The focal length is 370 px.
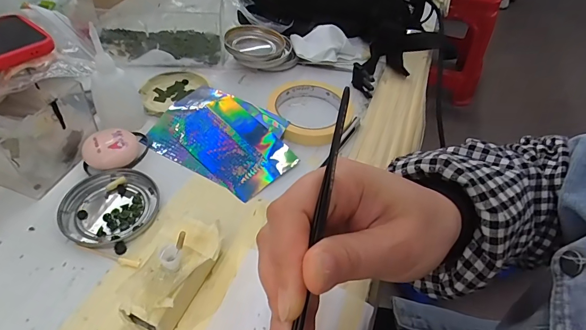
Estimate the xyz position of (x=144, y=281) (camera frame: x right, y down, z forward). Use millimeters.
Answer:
(-100, 79, 249)

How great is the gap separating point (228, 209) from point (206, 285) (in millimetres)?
72

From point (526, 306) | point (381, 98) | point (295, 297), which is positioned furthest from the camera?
point (381, 98)

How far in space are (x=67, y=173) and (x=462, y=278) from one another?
0.342 m

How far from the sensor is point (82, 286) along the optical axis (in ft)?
0.910

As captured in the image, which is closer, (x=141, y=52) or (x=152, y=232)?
(x=152, y=232)

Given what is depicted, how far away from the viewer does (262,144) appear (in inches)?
14.84

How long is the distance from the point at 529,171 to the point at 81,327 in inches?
13.91

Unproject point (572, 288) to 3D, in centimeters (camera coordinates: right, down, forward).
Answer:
(17.6, 7.8, 23.1)

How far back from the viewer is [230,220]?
12.79 inches

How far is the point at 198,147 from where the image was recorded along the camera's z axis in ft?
1.247

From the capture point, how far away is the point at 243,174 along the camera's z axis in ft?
1.176

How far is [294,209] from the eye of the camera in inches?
6.08

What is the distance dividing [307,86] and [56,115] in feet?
0.865

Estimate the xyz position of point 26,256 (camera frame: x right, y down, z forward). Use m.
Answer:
(-0.210, 0.072, 0.290)

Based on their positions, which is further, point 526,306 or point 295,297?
point 526,306

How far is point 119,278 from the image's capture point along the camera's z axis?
28.2cm

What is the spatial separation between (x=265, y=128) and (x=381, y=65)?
8.61 inches

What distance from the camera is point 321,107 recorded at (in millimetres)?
452

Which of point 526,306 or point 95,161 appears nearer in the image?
point 526,306

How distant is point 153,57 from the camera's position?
469 millimetres

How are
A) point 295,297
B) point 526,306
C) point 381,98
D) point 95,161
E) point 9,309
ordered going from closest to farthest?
point 295,297 < point 9,309 < point 526,306 < point 95,161 < point 381,98
